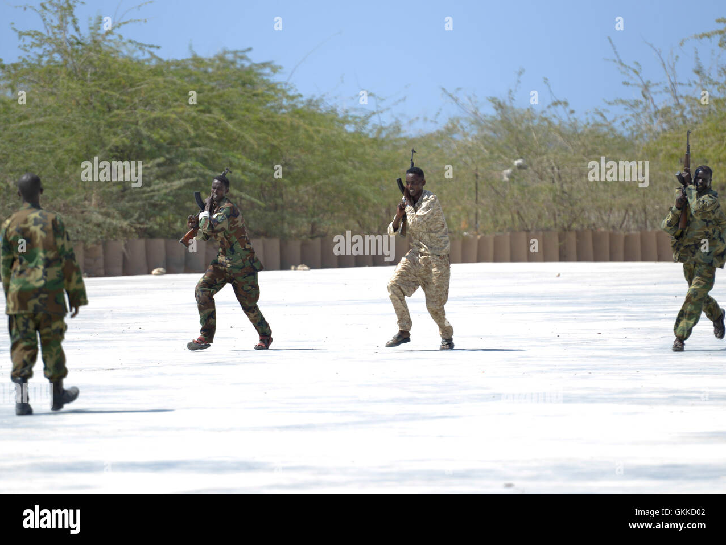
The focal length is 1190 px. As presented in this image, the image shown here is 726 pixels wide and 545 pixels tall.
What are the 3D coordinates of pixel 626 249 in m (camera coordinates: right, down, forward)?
(10.04, -0.89, 45.21)

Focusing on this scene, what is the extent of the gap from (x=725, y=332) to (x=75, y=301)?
297 inches

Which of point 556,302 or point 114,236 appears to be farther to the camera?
point 114,236

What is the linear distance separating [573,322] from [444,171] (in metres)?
38.2

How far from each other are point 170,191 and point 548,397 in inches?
1308

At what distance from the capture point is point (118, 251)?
3729cm

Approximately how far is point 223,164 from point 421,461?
37.3 metres

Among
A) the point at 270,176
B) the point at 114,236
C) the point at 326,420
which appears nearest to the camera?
the point at 326,420

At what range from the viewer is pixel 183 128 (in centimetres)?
4126

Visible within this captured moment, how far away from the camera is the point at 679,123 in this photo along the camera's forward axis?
51924 millimetres

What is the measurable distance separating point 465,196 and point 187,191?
1591 centimetres

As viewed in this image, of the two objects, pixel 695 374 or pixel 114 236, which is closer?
pixel 695 374

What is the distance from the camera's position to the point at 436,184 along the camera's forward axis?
54.2m

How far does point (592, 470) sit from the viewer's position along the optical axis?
20.3 feet

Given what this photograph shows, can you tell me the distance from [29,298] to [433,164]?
47.1m

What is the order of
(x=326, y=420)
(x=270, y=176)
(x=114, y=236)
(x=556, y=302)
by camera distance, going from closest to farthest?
1. (x=326, y=420)
2. (x=556, y=302)
3. (x=114, y=236)
4. (x=270, y=176)

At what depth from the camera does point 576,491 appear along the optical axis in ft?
18.6

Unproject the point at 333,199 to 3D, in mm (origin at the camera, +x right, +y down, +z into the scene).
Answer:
(-1229, -3055, 49720)

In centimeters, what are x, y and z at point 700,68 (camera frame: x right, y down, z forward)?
(1352, -819, 4752)

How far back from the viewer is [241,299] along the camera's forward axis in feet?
40.5

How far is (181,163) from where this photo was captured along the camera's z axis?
133 ft

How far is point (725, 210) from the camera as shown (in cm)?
4936

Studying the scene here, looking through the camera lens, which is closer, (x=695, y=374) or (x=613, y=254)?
(x=695, y=374)
